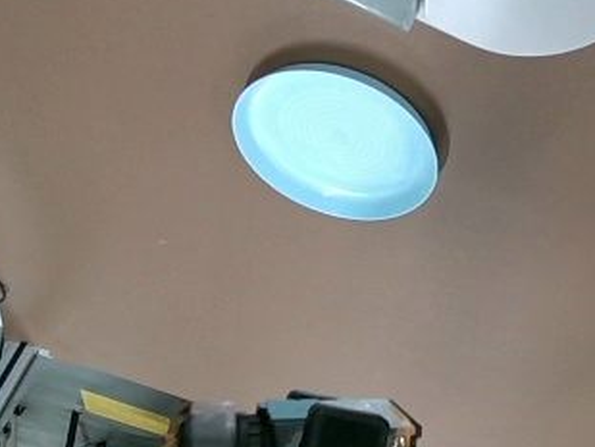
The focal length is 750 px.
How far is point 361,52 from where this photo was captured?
23.16 inches

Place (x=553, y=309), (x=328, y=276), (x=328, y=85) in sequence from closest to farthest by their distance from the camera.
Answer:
(x=328, y=85) < (x=553, y=309) < (x=328, y=276)

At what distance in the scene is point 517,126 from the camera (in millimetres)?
593

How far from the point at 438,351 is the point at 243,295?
26.0 cm

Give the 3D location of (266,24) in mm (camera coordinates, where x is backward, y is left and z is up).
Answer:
(-598, 23, 158)

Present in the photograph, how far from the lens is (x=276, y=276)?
0.916 metres

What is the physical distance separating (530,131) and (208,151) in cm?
32.2

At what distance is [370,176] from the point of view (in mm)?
702

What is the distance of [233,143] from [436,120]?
212 millimetres

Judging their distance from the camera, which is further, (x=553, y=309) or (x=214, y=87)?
(x=553, y=309)

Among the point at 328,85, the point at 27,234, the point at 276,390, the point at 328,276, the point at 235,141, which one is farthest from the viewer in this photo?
the point at 276,390

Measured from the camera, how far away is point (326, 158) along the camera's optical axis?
704mm

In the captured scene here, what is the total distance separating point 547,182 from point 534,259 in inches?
4.78

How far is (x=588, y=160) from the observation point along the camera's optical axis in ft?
1.963

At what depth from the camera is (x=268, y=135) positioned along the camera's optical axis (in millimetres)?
702

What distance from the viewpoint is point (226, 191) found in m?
0.805

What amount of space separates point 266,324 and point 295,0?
0.554 meters

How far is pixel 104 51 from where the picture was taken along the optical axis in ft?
2.259

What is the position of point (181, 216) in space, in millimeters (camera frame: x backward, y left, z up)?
(-876, 127, 8)

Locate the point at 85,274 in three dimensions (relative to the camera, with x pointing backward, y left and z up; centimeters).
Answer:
(-107.6, 28.4, -6.9)

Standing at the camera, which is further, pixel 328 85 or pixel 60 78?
pixel 60 78

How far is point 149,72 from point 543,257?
414 millimetres
